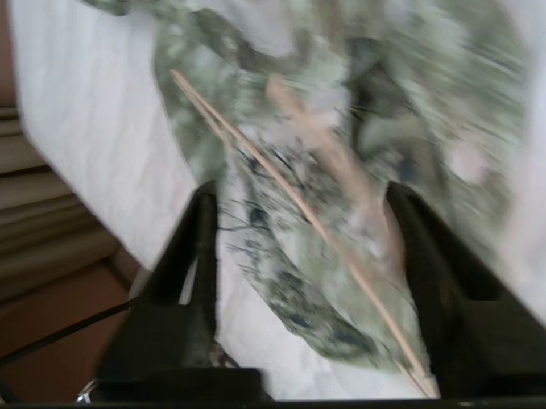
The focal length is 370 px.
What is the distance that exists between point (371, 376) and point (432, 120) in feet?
0.73

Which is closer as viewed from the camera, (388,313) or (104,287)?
(388,313)

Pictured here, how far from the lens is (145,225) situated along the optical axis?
49.3 centimetres

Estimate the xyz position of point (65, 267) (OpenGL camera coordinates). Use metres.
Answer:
(-1.062, -0.325, -1.864)

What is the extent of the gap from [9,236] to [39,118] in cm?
124.4

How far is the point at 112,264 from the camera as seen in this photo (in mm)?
2030

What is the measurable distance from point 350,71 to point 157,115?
0.871 feet

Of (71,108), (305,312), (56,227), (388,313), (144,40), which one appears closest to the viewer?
(388,313)

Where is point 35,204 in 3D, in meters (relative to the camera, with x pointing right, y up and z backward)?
(-1.019, -0.001, -1.562)

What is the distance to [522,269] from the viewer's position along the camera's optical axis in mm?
221

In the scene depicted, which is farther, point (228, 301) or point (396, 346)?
point (228, 301)

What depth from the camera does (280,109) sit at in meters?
0.26

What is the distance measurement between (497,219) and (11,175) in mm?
1723

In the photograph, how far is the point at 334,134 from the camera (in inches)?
9.43

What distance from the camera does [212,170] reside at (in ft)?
1.07

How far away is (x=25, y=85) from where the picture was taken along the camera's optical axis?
617mm

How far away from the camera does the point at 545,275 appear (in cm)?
21.4

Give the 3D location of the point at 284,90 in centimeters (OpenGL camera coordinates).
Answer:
(0.8, 7.9, -25.2)

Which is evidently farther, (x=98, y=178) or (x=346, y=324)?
(x=98, y=178)

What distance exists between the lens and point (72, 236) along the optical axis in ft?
5.96

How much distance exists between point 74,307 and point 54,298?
0.12m

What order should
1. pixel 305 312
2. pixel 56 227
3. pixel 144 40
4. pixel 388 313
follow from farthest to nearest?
pixel 56 227 → pixel 144 40 → pixel 305 312 → pixel 388 313

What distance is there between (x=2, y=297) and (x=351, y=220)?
201.4 centimetres
